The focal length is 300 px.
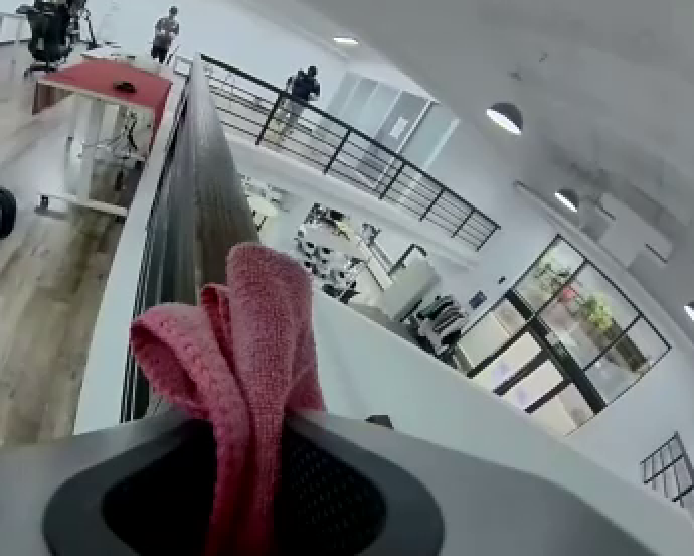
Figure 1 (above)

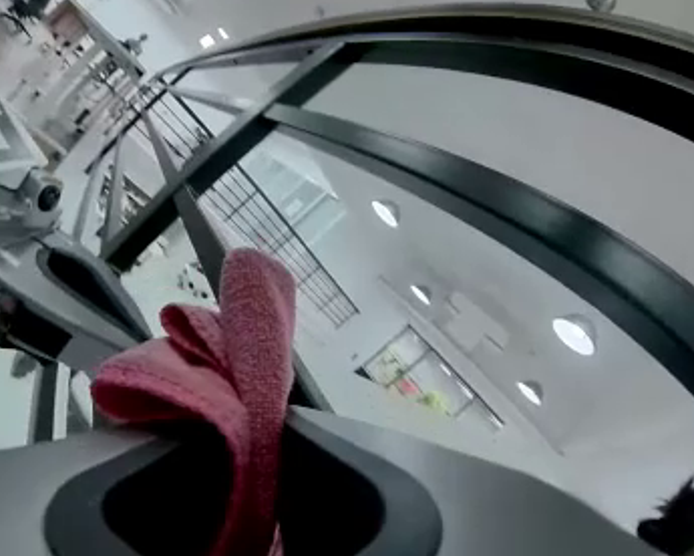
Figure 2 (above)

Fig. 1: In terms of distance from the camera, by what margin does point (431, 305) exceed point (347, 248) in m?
1.46 m
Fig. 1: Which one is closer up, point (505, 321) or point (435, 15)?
point (435, 15)
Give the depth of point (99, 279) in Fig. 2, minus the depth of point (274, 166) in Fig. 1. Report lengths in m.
-3.94 m
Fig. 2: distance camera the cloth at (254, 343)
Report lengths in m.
0.09 m
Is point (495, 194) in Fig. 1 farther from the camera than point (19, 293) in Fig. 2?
yep
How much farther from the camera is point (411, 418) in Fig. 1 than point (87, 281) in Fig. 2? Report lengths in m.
1.35 m
